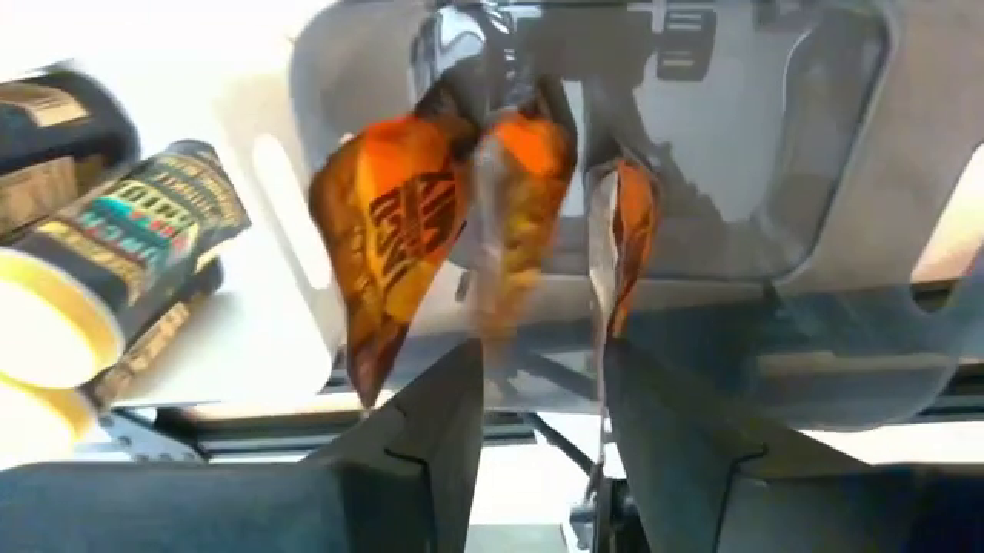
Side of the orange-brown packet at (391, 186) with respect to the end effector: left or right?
left
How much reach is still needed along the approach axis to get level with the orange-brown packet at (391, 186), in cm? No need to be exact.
around 5 cm
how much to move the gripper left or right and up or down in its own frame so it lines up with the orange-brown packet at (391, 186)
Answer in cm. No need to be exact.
left: 4 cm, up: 3 cm
